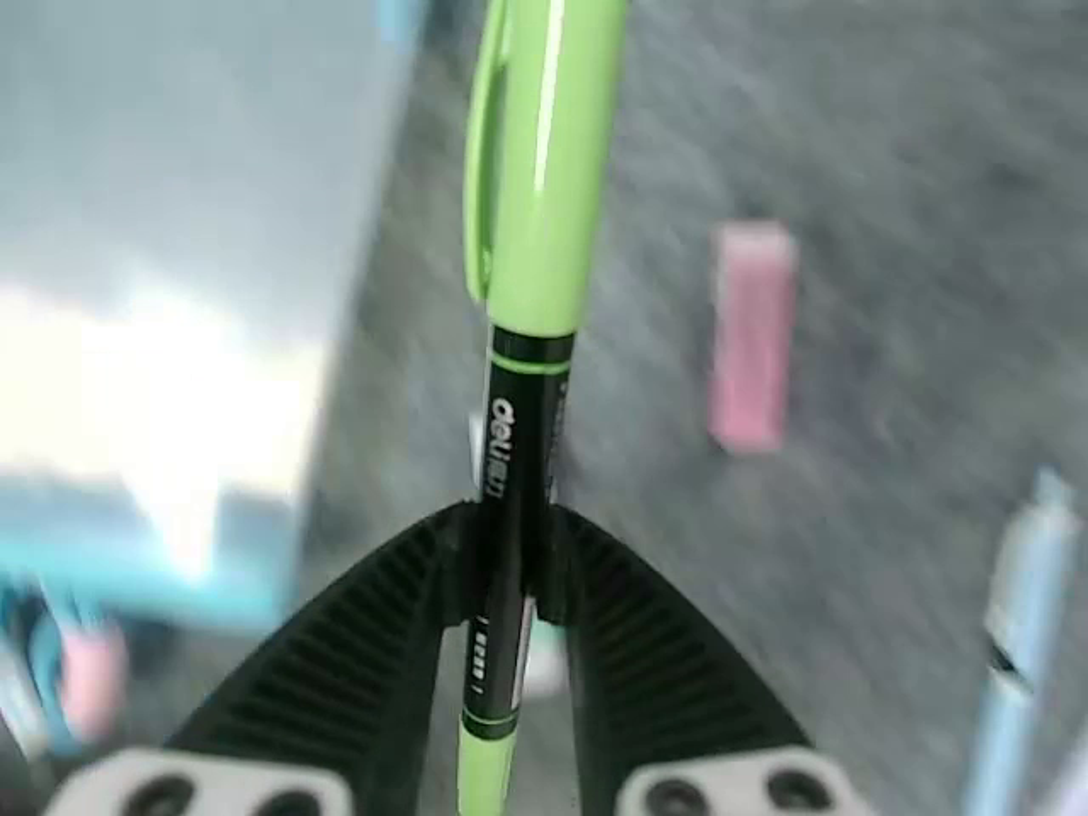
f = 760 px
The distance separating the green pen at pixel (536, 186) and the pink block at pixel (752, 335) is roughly 12.7 cm.
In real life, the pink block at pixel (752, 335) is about 6.5 cm long.
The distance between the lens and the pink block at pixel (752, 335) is 21.3 cm.
